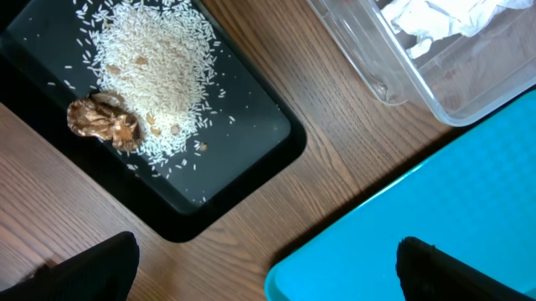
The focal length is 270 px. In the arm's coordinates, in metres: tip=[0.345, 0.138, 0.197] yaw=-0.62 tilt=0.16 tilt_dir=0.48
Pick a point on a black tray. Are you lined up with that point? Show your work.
Black tray: at (255, 145)
Going straight down, the gripper lands at: (255, 124)
Offset right in the picture: about 0.000 m
Offset up in the picture: about -0.024 m
Picture right, in the arm's axes = (cos(yaw), sin(yaw)) = (cos(-0.62), sin(-0.62)) = (0.814, -0.581)
Picture up, in the arm's axes = (-sin(yaw), cos(yaw)) = (0.581, 0.814)
Move = offset right * picture right + offset up * picture up = 0.000 * (0.814, -0.581) + (-0.024) * (0.581, 0.814) = (-0.014, -0.020) m
Goal = tip + move = (0.345, 0.138) + (-0.014, -0.020) = (0.331, 0.118) m
Distance to move = sqrt((-0.014)^2 + (-0.020)^2) = 0.024 m
Lined up (within 0.02 m)? 0.024 >= 0.02, so no
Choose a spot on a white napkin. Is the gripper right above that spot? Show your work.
White napkin: at (430, 19)
Going straight down, the gripper lands at: (255, 124)
Offset right in the picture: about 0.148 m
Offset up in the picture: about 0.098 m
Picture right, in the arm's axes = (cos(yaw), sin(yaw)) = (cos(-0.62), sin(-0.62)) = (0.814, -0.581)
Picture up, in the arm's axes = (-sin(yaw), cos(yaw)) = (0.581, 0.814)
Move = offset right * picture right + offset up * picture up = 0.148 * (0.814, -0.581) + 0.098 * (0.581, 0.814) = (0.177, -0.006) m
Goal = tip + move = (0.345, 0.138) + (0.177, -0.006) = (0.522, 0.132) m
Distance to move = sqrt(0.177^2 + (-0.006)^2) = 0.177 m
Lined up (within 0.02 m)? 0.177 >= 0.02, so no
